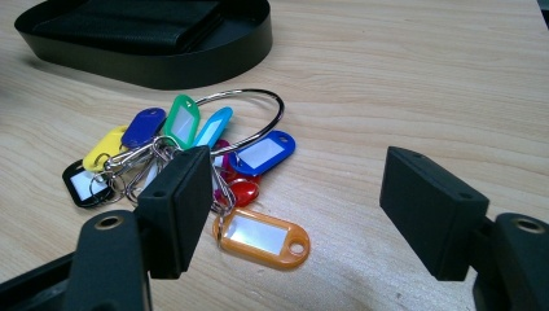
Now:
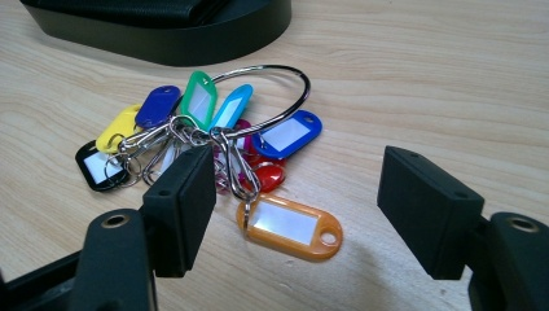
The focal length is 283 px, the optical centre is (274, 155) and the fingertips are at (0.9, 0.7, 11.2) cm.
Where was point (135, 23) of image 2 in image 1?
[125, 49]
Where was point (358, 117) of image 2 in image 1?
[329, 136]
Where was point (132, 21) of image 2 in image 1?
[123, 47]
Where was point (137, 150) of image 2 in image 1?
[122, 169]
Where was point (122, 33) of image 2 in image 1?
[112, 58]
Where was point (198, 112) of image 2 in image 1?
[182, 132]
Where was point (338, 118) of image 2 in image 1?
[311, 138]
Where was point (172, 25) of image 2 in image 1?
[161, 52]
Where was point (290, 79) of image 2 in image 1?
[268, 102]
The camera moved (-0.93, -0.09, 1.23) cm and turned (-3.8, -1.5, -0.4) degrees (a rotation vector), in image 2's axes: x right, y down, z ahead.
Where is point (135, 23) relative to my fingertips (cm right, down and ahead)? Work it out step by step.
In image 1: (125, 49)
Lens distortion: small
With the camera's turn undone = (125, 49) rotated by (3.8, 1.5, 0.4) degrees = (131, 28)
Shift in y = 28 − 23 = 5 px, too small to triangulate
Depth ≈ 25.6 cm
Right of the camera = (x − centre x) × depth / focal length = (135 − 274) × 25.6 / 283 = -12.6 cm
Down from the camera = (y − centre y) × depth / focal length = (23 − 155) × 25.6 / 283 = -11.9 cm
From the fingertips = (right, down, depth) − fingertips = (-12.6, -11.9, 25.6) − (0.9, 0.7, 11.2) = (-13.5, -12.6, 14.4) cm
Would the fingertips close on that exact spot? no
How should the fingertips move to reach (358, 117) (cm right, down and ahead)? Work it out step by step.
In image 1: (329, 136)
Lens distortion: small
With the camera's turn undone = (329, 136) rotated by (3.8, 1.5, 0.4) degrees = (337, 117)
Shift in x = 337 − 358 = -21 px
Pixels from centre = 337 − 274 = 63 px
Depth = (focal length × move right − pixels from centre × move ahead) / shift = (283 × (-0.93) − 63 × 1.23) / (-21) = (-263.19 − 77.49) / (-21) = -340.68 / (-21) = 16.2 cm
Right of the camera = (x − centre x) × depth / focal length = (358 − 274) × 16.2 / 283 = 4.8 cm
Down from the camera = (y − centre y) × depth / focal length = (117 − 155) × 16.2 / 283 = -2.2 cm
From the fingertips = (right, down, depth) − fingertips = (4.8, -2.2, 16.2) − (0.9, 0.7, 11.2) = (3.9, -2.9, 5.0) cm
Would the fingertips close on that exact spot? no
